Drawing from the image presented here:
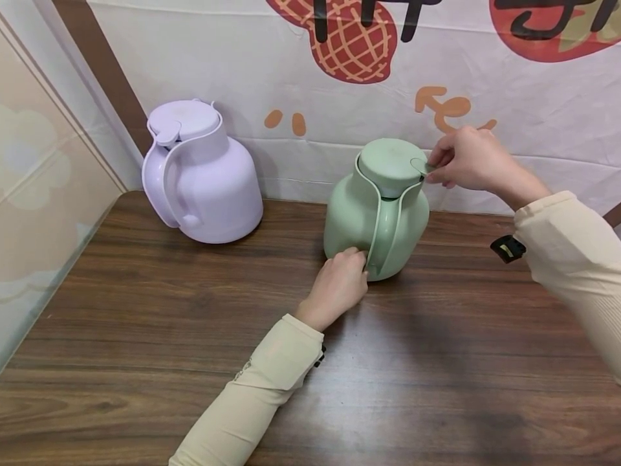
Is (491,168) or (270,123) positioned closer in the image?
(491,168)

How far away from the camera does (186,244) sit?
0.612 metres

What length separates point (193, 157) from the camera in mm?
447

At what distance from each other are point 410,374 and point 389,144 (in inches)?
14.87

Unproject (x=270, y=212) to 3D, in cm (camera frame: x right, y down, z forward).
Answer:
(-8.3, -4.8, 66.5)

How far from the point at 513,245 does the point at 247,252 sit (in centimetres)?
45.1

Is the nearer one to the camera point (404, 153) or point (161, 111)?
point (404, 153)

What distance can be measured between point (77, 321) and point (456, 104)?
2.295 feet

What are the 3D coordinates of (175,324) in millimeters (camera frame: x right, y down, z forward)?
(-210, 159, 511)

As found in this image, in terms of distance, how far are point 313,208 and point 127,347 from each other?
413 millimetres

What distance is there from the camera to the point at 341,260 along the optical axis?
380 millimetres

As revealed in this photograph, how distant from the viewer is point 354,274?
14.33 inches

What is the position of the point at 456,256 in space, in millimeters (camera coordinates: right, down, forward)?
(297, 53, 607)

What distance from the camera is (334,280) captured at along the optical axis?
0.362 m

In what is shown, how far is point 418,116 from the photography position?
0.491m

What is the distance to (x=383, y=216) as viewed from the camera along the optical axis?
366 mm

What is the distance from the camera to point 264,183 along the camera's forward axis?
2.158ft

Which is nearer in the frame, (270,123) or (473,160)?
(473,160)

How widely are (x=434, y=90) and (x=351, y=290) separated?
0.357 m

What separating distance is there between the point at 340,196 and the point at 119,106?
1.283 feet

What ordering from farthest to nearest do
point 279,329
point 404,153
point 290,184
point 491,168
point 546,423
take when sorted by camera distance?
point 290,184 > point 546,423 > point 404,153 > point 279,329 > point 491,168

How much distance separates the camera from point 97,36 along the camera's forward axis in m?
0.430

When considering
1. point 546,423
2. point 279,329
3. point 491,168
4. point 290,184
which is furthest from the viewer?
point 290,184
